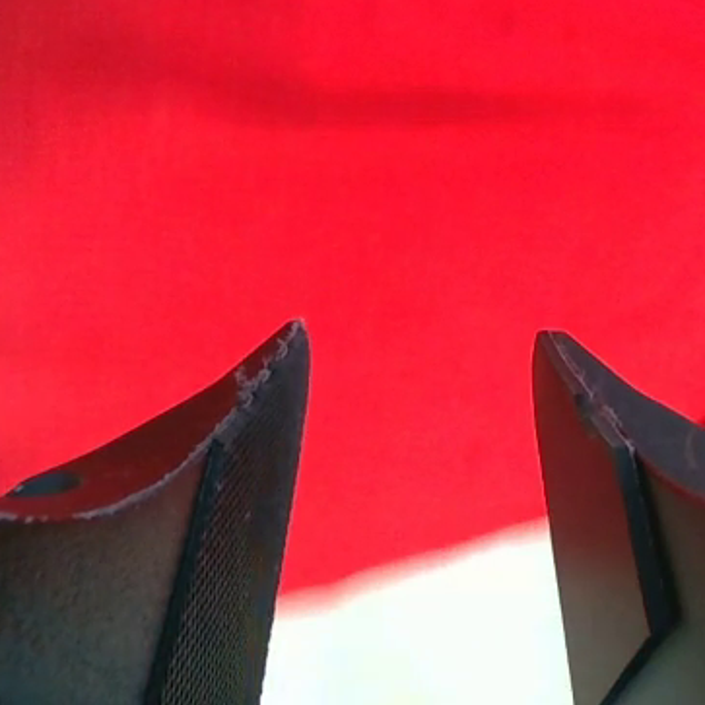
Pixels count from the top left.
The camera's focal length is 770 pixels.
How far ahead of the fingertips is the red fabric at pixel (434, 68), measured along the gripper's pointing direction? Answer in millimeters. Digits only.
137
